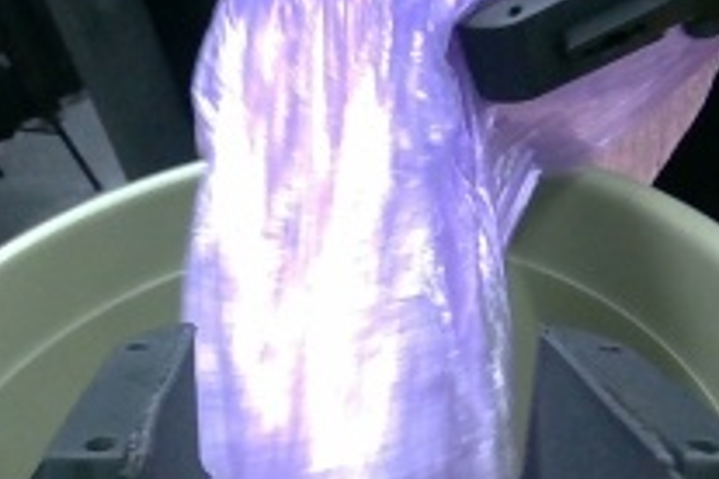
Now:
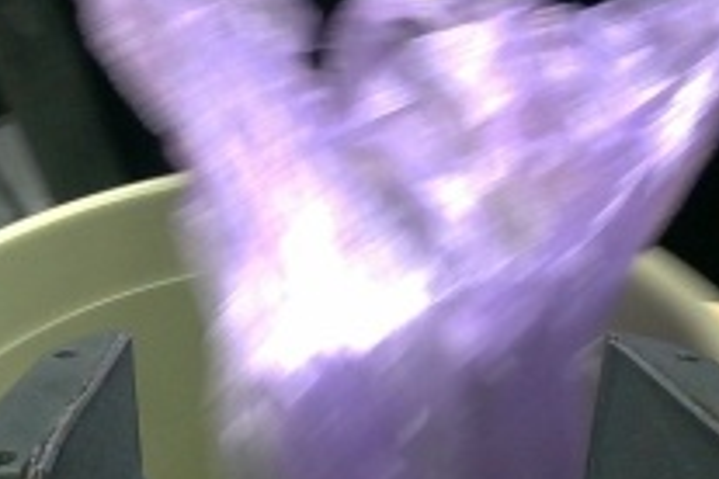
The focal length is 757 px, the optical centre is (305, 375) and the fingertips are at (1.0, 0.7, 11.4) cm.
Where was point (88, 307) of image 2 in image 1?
[156, 282]
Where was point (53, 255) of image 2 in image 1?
[124, 232]
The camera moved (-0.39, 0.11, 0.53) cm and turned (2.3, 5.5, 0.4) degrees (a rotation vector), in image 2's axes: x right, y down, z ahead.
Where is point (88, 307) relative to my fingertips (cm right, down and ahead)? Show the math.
In image 1: (156, 282)
Lens distortion: small
Corrected for the turn = (156, 282) rotated by (-2.3, -5.5, -0.4) degrees = (79, 312)
Parallax in x = 79 - 88 = -9 px, too small to triangulate
Depth ≈ 23.1 cm
Right of the camera = (x - centre x) · depth / focal length = (88 - 305) · 23.1 / 757 = -6.6 cm
Down from the camera = (y - centre y) · depth / focal length = (307 - 375) · 23.1 / 757 = -2.1 cm
From the fingertips = (right, down, depth) - fingertips = (-6.6, -2.1, 23.1) - (1.0, 0.7, 11.4) = (-7.6, -2.8, 11.7) cm
Between the fingers? no
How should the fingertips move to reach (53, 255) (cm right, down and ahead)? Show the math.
In image 1: (124, 232)
Lens distortion: small
Corrected for the turn = (124, 232) rotated by (-2.3, -5.5, -0.4) degrees = (46, 261)
Parallax in x = 46 - 53 = -7 px, too small to triangulate
Depth ≈ 21.9 cm
Right of the camera = (x - centre x) · depth / focal length = (53 - 305) · 21.9 / 757 = -7.3 cm
Down from the camera = (y - centre y) · depth / focal length = (255 - 375) · 21.9 / 757 = -3.5 cm
From the fingertips = (right, down, depth) - fingertips = (-7.3, -3.5, 21.9) - (1.0, 0.7, 11.4) = (-8.3, -4.2, 10.5) cm
Between the fingers? no
